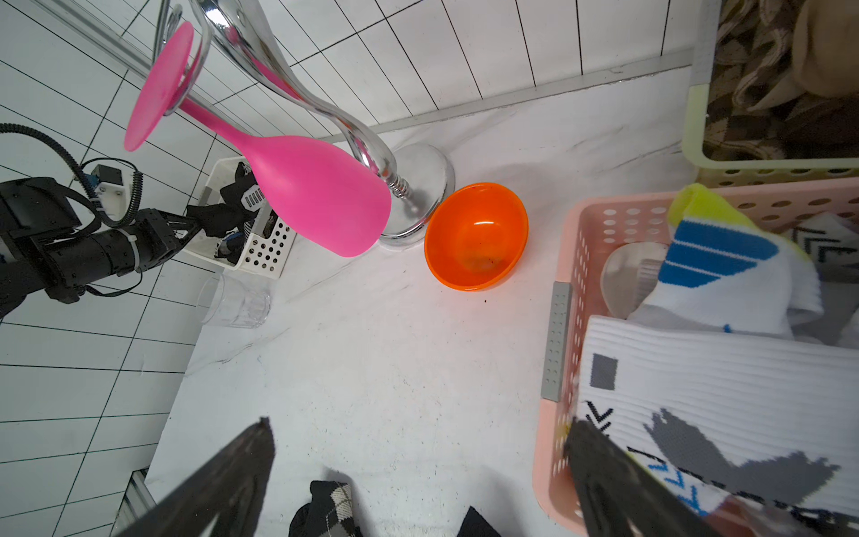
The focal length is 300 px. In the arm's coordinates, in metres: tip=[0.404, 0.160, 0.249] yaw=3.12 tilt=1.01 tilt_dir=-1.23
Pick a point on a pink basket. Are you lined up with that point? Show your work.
Pink basket: pixel (548, 442)
Spot straight below the gripper: (540, 430)
Gap right in the picture ≈ 0.018 m
Gap up in the picture ≈ -0.006 m
Picture right, in the arm's axes = (cos(yaw), sin(yaw)) = (cos(3.12), sin(3.12)) = (-1.000, 0.022)
Picture up, in the arm's axes = (-sin(yaw), cos(yaw)) = (-0.022, -1.000)
Move = gap right × picture right + gap up × picture up = 0.018 × (-1.000, 0.022) + (-0.006) × (-0.022, -1.000) = (-0.018, 0.006) m
Target = tip + move = (0.404, 0.160) + (-0.018, 0.006) = (0.386, 0.166) m
Distance to move = √((-0.018)² + 0.006²) = 0.019 m
Lined up (within 0.02 m)? 0.019 < 0.02, so yes
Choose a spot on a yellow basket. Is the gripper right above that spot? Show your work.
Yellow basket: pixel (693, 125)
Spot straight below the gripper: (540, 430)
Gap right in the picture ≈ 0.148 m
Gap up in the picture ≈ 0.181 m
Picture right, in the arm's axes = (cos(yaw), sin(yaw)) = (cos(3.12), sin(3.12)) = (-1.000, 0.022)
Picture up, in the arm's axes = (-sin(yaw), cos(yaw)) = (-0.022, -1.000)
Move = gap right × picture right + gap up × picture up = 0.148 × (-1.000, 0.022) + 0.181 × (-0.022, -1.000) = (-0.152, -0.178) m
Target = tip + move = (0.404, 0.160) + (-0.152, -0.178) = (0.252, -0.018) m
Distance to move = √((-0.152)² + (-0.178)²) = 0.234 m
Lined up (within 0.02 m)? 0.234 ≥ 0.02, so no
